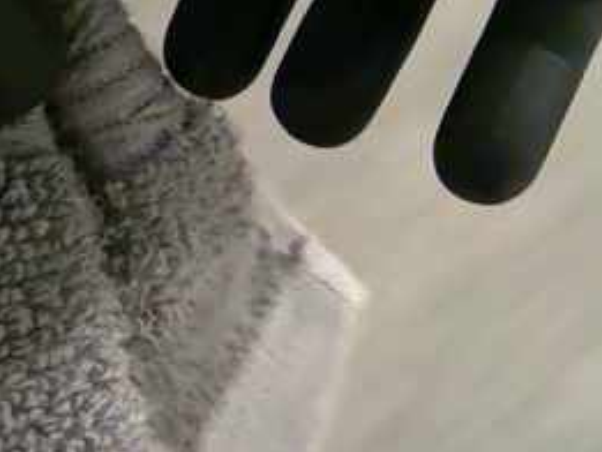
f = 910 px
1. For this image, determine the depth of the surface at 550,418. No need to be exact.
27 cm.
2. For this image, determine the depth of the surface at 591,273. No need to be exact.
27 cm.
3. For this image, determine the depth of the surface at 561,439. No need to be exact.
27 cm.
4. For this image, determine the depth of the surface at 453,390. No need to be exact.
27 cm.
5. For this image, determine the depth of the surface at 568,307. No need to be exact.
27 cm.
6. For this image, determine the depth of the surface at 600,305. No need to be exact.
27 cm.
